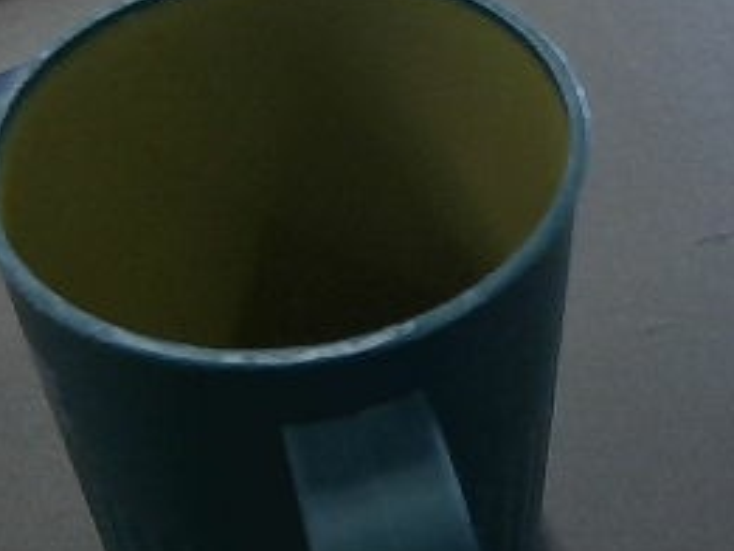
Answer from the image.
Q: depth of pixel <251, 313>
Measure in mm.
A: about 247 mm
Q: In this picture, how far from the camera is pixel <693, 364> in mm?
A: about 268 mm
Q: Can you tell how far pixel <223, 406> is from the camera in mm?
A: about 156 mm
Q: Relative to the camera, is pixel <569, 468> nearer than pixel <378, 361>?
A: no
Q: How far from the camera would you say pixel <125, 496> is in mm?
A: about 181 mm
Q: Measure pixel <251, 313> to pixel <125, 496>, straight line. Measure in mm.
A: about 70 mm
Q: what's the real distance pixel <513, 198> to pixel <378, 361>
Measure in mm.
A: about 63 mm
